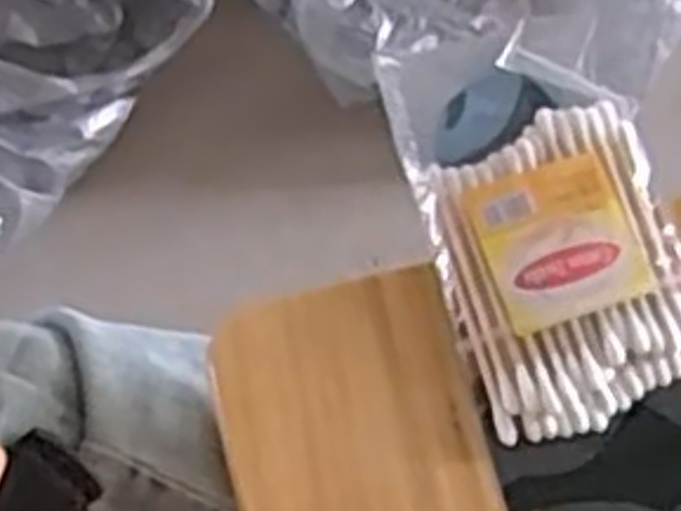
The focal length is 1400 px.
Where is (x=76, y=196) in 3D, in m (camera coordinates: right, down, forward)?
(-0.179, -0.040, 0.959)

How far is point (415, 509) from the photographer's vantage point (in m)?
0.35

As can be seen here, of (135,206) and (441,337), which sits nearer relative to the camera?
(441,337)

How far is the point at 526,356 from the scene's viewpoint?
1.187 feet

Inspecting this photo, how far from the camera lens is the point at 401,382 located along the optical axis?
367mm

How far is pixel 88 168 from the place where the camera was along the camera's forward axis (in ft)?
3.17

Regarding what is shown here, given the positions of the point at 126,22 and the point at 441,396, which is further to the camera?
the point at 126,22

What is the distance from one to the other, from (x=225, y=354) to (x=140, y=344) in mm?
71

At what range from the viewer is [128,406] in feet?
1.35

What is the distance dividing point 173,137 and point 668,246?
0.65 meters

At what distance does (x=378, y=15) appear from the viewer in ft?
3.07

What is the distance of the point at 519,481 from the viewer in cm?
35.5

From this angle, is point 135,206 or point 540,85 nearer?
point 540,85

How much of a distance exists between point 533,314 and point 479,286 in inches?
0.65

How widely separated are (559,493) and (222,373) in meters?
0.09

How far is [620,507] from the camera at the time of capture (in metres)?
0.35

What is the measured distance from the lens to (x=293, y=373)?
1.210 ft

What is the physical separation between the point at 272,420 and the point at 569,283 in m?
0.09

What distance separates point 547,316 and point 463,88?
0.236ft

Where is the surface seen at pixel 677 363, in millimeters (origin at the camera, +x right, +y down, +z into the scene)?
(88, 28, 363)

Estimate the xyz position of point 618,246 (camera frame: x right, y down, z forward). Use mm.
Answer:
(74, -2, 369)
